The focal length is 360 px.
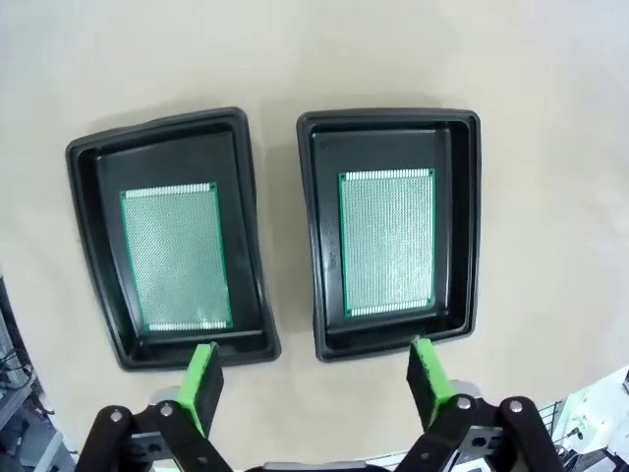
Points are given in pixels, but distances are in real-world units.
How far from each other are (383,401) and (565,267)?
0.242 meters

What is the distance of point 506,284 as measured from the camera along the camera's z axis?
310 millimetres

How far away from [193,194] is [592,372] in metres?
0.552

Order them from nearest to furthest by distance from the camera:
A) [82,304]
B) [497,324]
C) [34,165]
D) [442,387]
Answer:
[442,387] → [34,165] → [82,304] → [497,324]

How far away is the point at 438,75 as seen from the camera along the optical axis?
0.832 ft

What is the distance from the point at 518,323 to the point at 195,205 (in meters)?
0.333

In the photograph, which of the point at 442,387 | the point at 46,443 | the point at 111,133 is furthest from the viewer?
the point at 46,443

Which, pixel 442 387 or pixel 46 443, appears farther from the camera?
pixel 46 443

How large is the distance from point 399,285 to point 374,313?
0.032 meters

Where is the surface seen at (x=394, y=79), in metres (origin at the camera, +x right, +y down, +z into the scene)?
(0.062, -0.126, 0.251)

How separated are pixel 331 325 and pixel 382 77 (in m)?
0.207

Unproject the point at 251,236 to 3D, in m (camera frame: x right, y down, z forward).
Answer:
(-0.044, -0.003, 0.241)

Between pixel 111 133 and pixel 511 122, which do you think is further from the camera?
pixel 511 122

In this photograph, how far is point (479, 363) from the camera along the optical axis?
33.1 centimetres

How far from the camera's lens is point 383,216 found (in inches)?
10.96

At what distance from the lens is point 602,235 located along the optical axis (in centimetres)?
31.4

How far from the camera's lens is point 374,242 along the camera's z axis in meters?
0.283

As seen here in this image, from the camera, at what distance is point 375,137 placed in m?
0.261

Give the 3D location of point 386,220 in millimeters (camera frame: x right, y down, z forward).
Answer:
(57, -16, 280)

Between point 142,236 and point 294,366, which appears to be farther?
point 294,366

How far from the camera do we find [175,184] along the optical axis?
9.88 inches

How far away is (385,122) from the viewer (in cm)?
23.8

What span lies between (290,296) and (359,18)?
9.06 inches
